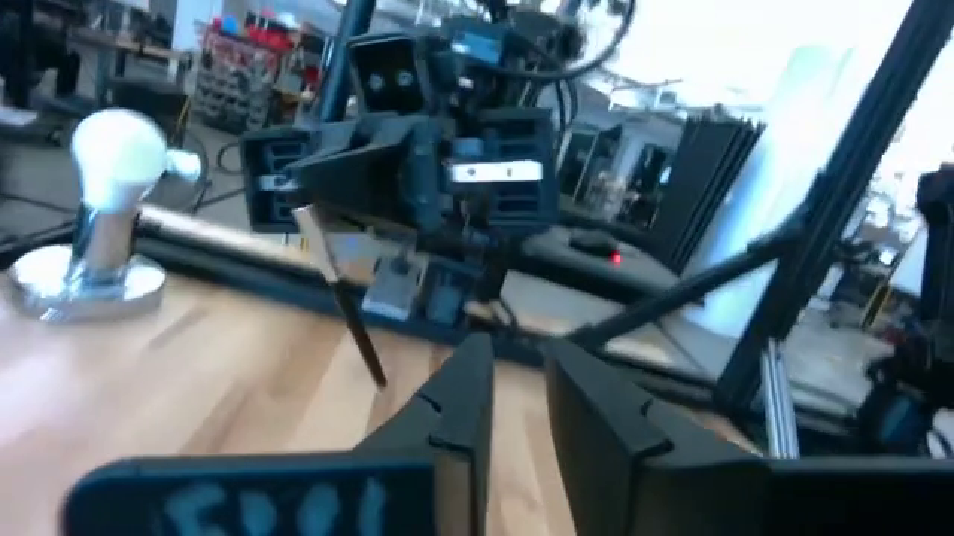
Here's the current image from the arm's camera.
object length the silver ferrule at (105,230) ... 5.6 centimeters.
the silver ferrule at (105,230) depth (from camera) ... 36.7 centimeters.
